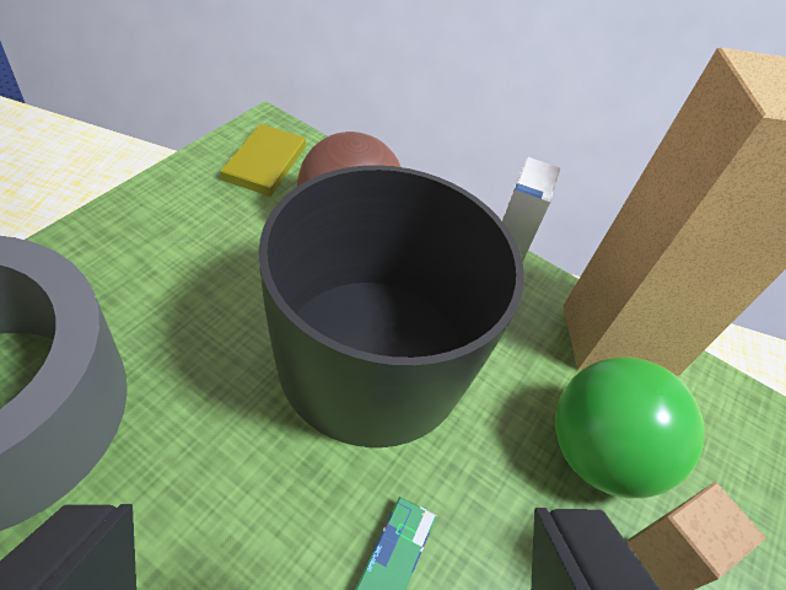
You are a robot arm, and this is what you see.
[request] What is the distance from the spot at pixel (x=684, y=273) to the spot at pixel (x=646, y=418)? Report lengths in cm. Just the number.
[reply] 6.1
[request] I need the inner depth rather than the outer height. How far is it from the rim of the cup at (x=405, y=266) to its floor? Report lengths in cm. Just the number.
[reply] 7.0
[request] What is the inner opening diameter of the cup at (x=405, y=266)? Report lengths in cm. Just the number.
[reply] 9.4
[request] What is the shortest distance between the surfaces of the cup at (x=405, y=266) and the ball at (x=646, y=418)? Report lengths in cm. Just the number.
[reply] 3.6
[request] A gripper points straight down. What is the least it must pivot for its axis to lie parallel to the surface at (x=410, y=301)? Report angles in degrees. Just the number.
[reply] 89
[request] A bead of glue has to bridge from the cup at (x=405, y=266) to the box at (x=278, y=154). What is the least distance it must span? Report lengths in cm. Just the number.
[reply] 7.6
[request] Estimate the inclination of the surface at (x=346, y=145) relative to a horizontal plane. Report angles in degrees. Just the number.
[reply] 9
